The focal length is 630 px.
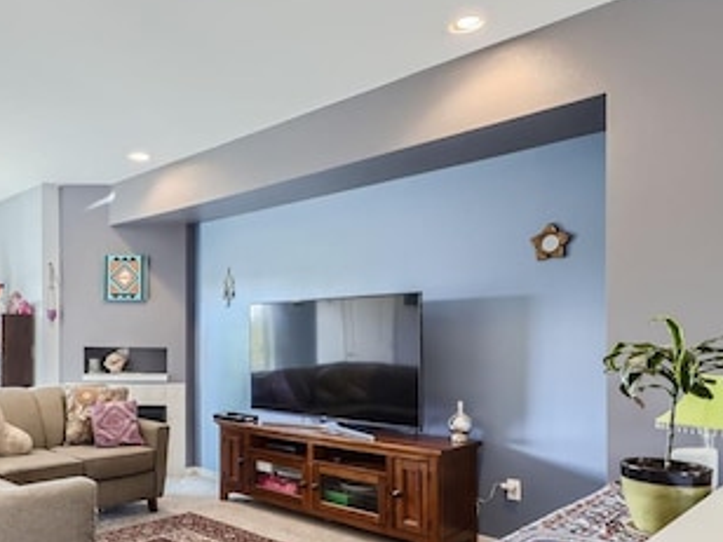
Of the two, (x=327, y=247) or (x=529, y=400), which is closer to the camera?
(x=529, y=400)

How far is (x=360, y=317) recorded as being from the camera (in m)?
3.95

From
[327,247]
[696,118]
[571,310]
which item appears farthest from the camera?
[327,247]

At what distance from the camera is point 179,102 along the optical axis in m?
3.55

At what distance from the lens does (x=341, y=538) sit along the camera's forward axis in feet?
11.7

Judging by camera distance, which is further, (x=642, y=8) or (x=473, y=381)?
(x=473, y=381)

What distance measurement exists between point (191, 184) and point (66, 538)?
2886mm

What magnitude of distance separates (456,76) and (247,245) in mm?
2276

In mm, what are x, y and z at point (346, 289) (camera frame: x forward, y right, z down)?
(4392, -142, 143)

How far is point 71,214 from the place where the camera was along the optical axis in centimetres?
512

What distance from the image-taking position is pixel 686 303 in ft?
8.65

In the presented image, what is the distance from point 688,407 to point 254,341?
3.16m

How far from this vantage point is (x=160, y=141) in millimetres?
4211

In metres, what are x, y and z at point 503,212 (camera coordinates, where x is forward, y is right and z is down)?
(3.80, 0.72, -0.29)

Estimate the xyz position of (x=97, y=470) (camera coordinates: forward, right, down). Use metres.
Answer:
(3.52, -1.62, 1.23)

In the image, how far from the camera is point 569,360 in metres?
3.52

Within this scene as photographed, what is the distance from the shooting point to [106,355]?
504 cm

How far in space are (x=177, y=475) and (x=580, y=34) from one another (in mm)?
4089

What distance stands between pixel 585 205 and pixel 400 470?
1.63 metres

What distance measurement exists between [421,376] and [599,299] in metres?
0.96

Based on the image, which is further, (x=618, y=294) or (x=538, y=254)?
(x=538, y=254)

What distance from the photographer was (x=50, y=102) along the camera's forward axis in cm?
339

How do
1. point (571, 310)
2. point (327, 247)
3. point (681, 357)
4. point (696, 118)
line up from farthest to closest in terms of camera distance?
point (327, 247)
point (571, 310)
point (696, 118)
point (681, 357)
